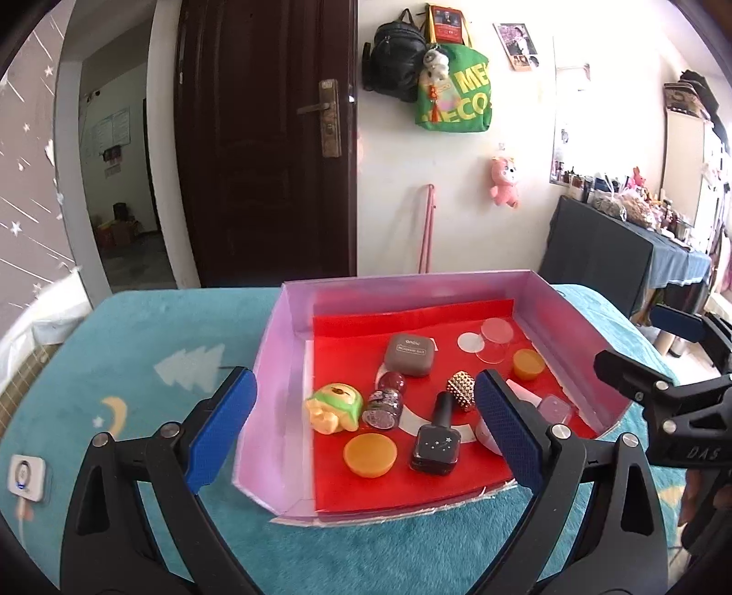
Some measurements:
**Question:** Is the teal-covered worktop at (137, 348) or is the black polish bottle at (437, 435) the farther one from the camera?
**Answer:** Looks like the teal-covered worktop.

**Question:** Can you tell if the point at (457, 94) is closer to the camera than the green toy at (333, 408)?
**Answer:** No

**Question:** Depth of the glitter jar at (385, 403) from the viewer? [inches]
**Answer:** It's 8.0 inches away.

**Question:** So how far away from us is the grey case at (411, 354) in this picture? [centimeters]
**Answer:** It's roughly 26.0 centimeters from the lens.

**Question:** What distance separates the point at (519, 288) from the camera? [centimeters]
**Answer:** The camera is 32.2 centimeters from the point at (519, 288).

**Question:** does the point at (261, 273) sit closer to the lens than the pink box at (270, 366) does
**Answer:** No

